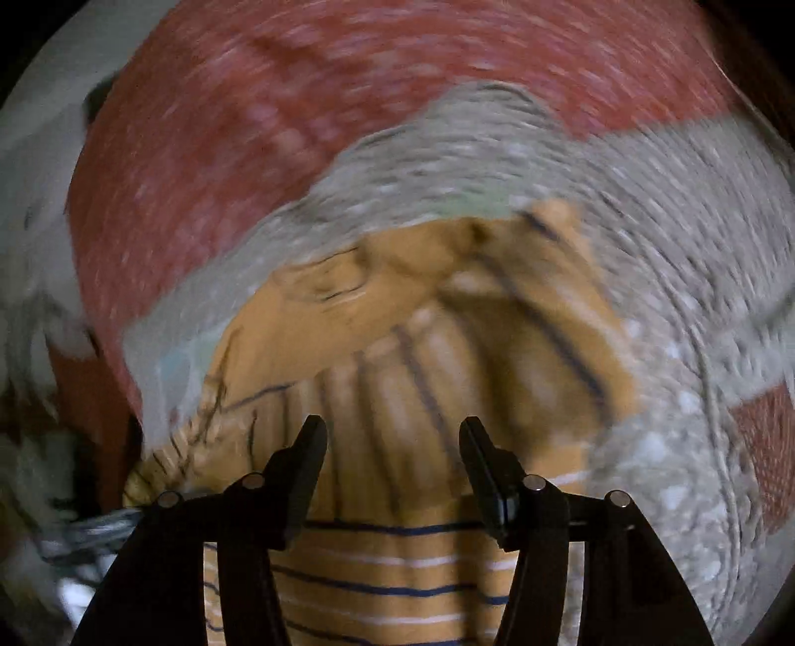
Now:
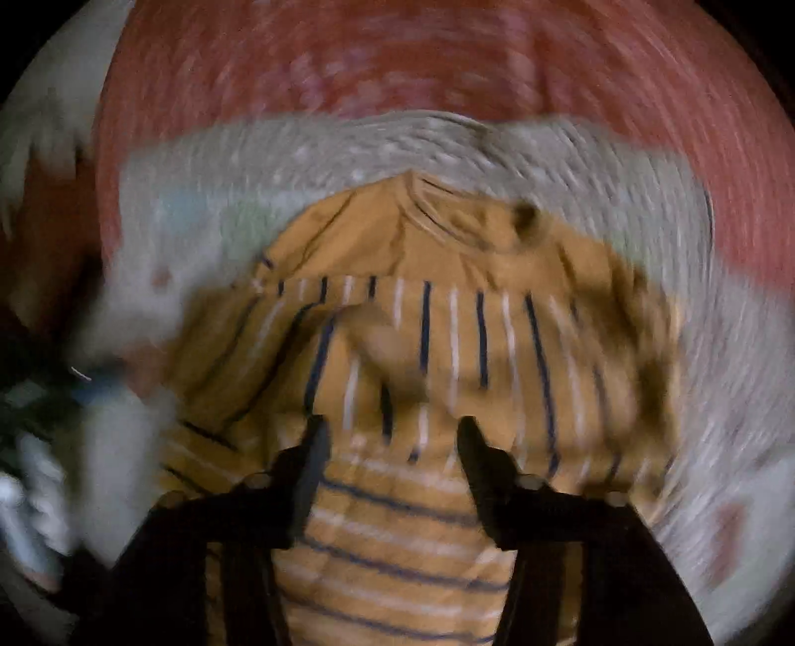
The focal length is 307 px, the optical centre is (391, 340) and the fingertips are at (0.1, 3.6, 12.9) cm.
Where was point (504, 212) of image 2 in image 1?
[347, 256]
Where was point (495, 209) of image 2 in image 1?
[341, 258]
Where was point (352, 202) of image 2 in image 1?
[247, 315]
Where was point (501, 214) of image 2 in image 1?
[344, 260]
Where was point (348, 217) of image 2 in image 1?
[253, 327]
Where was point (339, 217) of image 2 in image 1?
[248, 329]
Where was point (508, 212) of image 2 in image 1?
[350, 254]
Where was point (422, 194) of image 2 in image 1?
[291, 280]
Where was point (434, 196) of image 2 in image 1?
[301, 276]
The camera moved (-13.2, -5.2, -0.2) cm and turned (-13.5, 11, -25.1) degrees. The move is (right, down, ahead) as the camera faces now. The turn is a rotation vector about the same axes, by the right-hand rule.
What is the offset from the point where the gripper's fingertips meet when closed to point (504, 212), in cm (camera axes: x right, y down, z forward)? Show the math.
In image 1: (347, 256)
Lens distortion: too large to triangulate
Depth ≈ 26.2 cm
Right of the camera ≈ 10.8 cm
Down from the camera ≈ -12.3 cm
Offset = (right, down, depth) - fingertips = (10.8, -12.3, 26.2) - (0.1, 3.6, 12.9) = (10.7, -15.9, 13.3) cm
Would closing now pinch that exact spot? no
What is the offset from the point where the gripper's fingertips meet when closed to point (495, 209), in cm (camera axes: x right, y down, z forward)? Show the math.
In image 1: (341, 258)
Lens distortion: too large to triangulate
Depth ≈ 26.7 cm
Right of the camera ≈ 10.1 cm
Down from the camera ≈ -12.8 cm
Offset = (right, down, depth) - fingertips = (10.1, -12.8, 26.7) - (0.1, 3.6, 12.9) = (10.0, -16.4, 13.8) cm
Would closing now pinch that exact spot? no
